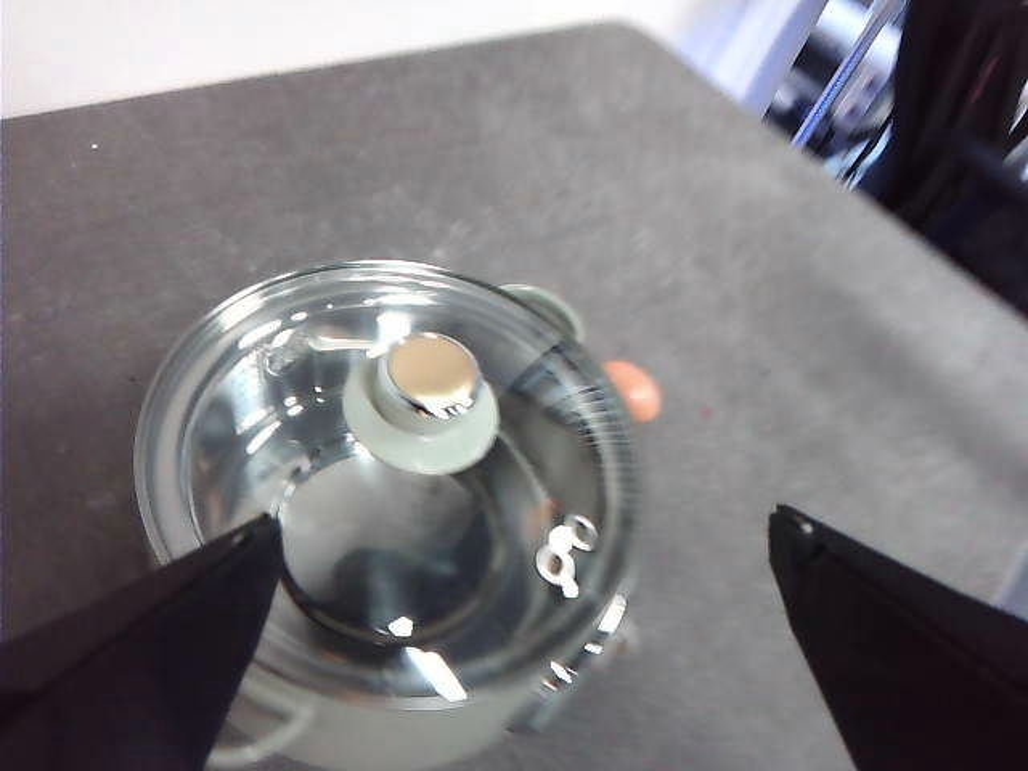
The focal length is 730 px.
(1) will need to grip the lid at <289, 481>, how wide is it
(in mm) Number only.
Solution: 232
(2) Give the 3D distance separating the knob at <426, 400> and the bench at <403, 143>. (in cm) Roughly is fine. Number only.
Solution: 48
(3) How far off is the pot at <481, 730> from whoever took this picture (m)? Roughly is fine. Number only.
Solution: 0.30
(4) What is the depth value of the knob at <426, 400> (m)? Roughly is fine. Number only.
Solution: 0.30
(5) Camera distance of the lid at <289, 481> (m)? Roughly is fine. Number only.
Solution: 0.44
